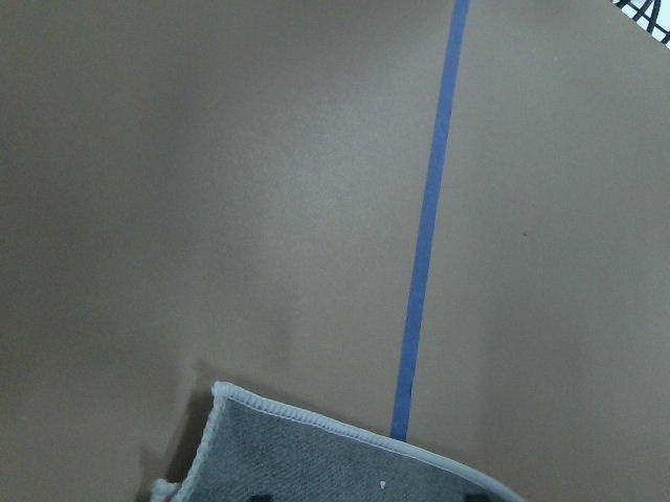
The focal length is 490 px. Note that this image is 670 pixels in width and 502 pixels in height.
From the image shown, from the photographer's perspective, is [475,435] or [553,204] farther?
[553,204]

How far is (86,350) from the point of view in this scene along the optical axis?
0.594 ft

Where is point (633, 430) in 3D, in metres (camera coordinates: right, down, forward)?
(0.201, 0.119, 0.325)

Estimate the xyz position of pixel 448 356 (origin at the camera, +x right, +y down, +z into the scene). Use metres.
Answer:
(0.061, 0.055, 0.260)

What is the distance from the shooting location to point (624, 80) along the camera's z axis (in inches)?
14.70

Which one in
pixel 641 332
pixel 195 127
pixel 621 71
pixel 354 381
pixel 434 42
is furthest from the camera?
pixel 621 71

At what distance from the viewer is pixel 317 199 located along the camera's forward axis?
23.5 centimetres

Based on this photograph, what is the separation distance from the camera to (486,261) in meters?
0.28

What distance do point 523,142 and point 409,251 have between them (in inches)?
4.69

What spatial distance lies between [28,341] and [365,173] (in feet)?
0.54

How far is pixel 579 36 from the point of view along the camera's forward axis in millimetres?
352

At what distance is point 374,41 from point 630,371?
276mm

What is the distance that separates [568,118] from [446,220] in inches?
5.47

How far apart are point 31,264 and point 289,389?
0.11 meters

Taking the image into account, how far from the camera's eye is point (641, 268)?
35.3 centimetres

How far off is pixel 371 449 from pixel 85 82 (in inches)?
7.97

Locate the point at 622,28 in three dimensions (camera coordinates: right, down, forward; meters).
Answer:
(0.227, -0.177, 0.381)

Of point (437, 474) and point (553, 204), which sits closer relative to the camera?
point (437, 474)

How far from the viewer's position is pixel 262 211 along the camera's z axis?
0.22m

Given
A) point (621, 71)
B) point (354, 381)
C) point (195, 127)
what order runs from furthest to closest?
point (621, 71)
point (354, 381)
point (195, 127)

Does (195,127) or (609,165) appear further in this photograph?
(609,165)

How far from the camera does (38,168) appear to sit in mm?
181

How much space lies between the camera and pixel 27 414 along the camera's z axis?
17.0 cm
